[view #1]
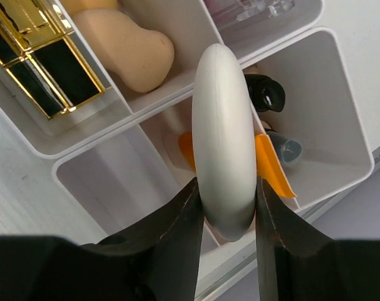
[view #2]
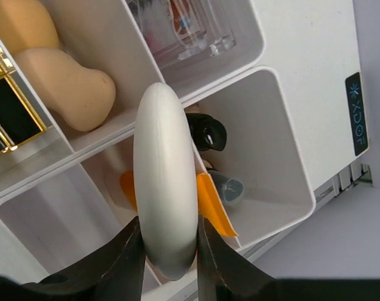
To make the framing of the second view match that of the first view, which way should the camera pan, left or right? Left.
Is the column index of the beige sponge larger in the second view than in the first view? No.
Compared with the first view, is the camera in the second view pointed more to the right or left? Right.
